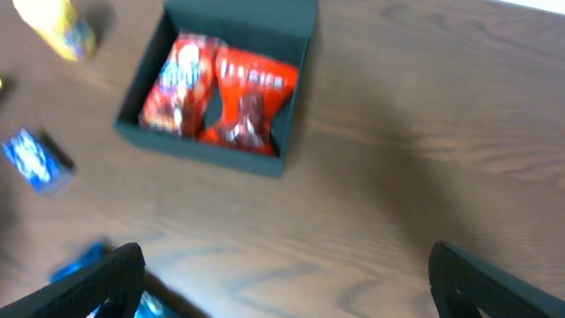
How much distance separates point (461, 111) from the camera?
458 millimetres

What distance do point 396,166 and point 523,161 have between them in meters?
0.202

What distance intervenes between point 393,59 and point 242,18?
254 millimetres

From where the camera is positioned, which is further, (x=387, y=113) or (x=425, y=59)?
(x=425, y=59)

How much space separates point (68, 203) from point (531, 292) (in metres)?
0.448

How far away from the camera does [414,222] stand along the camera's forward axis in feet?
1.296

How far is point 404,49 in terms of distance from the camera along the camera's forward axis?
0.489m

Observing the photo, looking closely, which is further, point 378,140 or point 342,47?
point 342,47

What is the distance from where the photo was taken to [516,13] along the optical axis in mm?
536

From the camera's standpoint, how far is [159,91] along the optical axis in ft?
1.220

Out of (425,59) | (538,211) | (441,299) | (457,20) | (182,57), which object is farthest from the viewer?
(457,20)

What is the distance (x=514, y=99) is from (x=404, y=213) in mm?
283

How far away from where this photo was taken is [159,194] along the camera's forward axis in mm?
381

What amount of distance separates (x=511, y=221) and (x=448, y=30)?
33.2cm

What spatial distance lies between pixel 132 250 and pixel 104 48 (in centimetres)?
46.7

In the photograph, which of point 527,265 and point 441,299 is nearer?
point 441,299

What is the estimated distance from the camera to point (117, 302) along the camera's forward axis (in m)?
0.085

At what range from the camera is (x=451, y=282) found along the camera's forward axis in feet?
0.267

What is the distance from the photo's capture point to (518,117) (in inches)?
18.20

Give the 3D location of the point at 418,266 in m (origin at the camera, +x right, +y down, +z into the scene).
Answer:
(0.176, 0.139, 0.377)

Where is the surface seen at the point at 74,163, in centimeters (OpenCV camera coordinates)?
(-27.7, 0.6, 38.5)

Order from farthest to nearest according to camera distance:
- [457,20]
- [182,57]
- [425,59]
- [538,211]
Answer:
[457,20]
[425,59]
[538,211]
[182,57]

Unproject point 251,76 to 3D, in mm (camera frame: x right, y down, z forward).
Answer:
(-41, -112, 395)
